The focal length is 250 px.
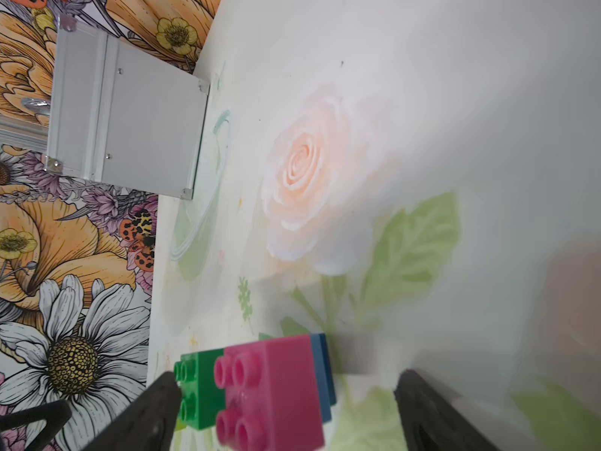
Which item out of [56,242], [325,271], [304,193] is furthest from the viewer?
[56,242]

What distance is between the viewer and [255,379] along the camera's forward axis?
0.091 m

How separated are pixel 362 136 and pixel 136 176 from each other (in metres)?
0.315

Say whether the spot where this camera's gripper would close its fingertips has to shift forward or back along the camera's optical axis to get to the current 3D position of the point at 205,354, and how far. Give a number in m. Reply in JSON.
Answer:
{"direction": "forward", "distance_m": 0.033}

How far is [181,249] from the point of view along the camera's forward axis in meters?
0.381

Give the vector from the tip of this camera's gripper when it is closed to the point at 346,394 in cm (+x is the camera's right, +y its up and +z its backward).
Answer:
(2.7, -2.3, -2.8)

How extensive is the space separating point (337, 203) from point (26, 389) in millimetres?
694

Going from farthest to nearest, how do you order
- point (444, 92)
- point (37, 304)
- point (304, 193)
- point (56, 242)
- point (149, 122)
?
point (56, 242) → point (37, 304) → point (149, 122) → point (304, 193) → point (444, 92)

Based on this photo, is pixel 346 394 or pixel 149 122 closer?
pixel 346 394

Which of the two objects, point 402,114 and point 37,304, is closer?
point 402,114

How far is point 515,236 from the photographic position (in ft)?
0.269

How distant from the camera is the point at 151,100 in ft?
1.054

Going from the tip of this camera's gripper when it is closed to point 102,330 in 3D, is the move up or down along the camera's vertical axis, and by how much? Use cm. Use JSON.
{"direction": "down", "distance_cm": 16.3}

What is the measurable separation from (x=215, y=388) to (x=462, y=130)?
15.1cm

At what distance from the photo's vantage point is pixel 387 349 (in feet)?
0.356

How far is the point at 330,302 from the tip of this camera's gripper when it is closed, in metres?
0.050

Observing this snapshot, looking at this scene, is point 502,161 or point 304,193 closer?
point 502,161

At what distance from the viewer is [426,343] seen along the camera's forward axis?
0.320ft

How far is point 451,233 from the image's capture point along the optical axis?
96mm

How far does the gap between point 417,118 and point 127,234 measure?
0.696m

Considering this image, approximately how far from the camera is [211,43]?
0.370 m

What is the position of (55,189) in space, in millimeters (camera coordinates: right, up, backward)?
(-558, 76, -548)

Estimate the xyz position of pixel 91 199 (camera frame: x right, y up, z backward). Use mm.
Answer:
(-503, 59, -583)

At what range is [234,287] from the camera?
0.227 meters

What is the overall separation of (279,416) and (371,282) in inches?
2.52

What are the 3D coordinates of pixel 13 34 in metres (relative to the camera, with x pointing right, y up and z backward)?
(-0.441, 0.273, -0.375)

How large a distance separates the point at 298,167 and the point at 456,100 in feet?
0.309
